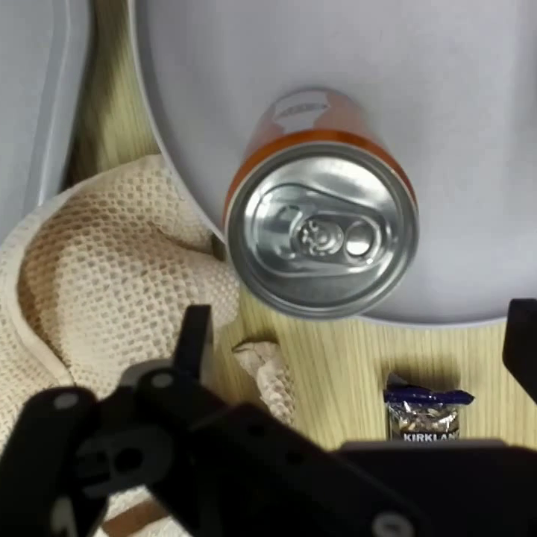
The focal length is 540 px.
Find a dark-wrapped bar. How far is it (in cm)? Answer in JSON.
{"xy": [423, 418], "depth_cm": 28.6}
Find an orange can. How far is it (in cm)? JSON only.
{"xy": [323, 230], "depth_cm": 15.3}
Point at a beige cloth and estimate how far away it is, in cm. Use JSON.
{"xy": [118, 284], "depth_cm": 23.4}
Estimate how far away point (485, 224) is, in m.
0.256
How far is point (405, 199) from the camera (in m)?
0.149
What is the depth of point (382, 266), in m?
0.156
